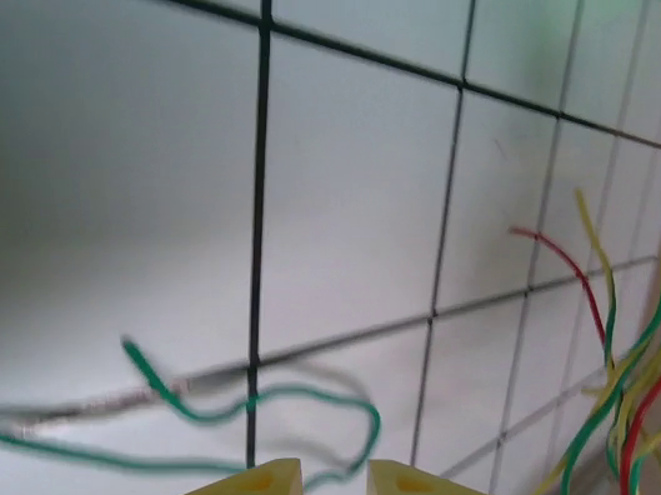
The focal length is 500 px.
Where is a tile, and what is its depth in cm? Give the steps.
Location: (359, 130)
Edge pixels: (347, 332), (364, 63)
Apparent size = √((364 - 347)² + (332 - 63)²) = 270 px
Real size ≈ 9.4 cm
Distance from the camera = focal length · real size / apparent size = 500 · 9.4 / 270 = 17.4 cm
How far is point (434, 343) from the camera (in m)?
0.235
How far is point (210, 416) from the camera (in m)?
0.153
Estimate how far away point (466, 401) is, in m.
0.274
